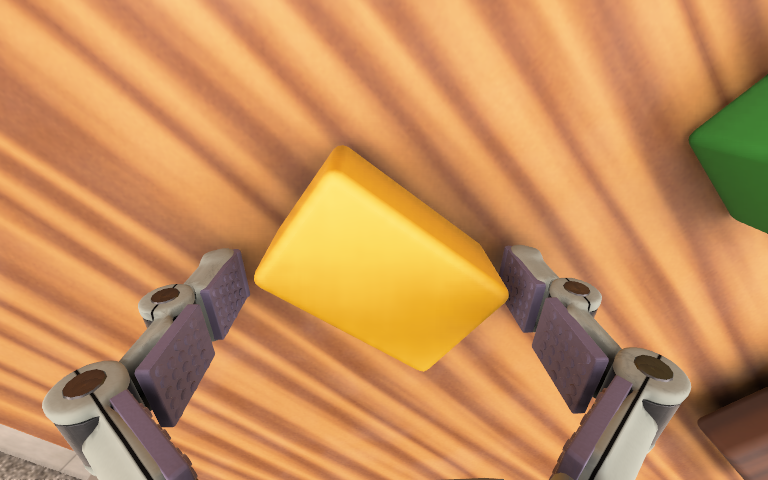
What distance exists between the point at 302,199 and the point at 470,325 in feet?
0.24

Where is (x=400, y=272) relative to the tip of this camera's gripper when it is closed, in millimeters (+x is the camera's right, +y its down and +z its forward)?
(9, -2, -35)

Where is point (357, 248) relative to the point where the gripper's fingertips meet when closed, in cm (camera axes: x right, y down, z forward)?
(-0.4, -1.0, -4.0)

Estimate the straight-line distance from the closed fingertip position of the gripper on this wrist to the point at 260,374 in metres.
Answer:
0.10

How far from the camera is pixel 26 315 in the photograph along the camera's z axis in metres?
0.15

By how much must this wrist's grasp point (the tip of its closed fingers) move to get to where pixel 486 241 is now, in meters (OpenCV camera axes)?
(0.049, -0.012, 0.005)

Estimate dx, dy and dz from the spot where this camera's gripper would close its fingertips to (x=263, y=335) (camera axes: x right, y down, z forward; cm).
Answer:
(-5.6, 3.5, 2.5)

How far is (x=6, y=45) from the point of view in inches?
4.09

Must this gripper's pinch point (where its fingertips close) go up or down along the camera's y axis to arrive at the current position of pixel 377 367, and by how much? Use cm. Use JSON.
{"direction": "down", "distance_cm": 5.7}

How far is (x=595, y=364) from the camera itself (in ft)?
0.28

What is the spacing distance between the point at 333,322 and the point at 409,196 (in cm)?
5.3

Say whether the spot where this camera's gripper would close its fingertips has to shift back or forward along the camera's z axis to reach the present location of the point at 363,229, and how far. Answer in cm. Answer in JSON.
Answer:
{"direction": "back", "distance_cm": 4.3}

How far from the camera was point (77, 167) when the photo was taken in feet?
0.40

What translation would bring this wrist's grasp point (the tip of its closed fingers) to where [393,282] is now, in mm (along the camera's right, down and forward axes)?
(7, 1, -33)

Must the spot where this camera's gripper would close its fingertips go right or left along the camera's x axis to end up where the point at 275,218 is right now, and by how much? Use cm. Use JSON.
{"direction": "left", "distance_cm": 4.0}

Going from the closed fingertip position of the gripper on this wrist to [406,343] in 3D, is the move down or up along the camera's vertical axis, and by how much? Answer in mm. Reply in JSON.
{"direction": "down", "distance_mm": 25}

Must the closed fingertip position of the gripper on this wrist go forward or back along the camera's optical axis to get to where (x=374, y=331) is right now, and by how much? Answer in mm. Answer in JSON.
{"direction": "back", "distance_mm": 24}

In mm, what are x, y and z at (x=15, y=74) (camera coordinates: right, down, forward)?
(-120, -54, 108)

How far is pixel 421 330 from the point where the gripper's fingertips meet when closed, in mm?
35

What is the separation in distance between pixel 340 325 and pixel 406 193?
5.3 centimetres
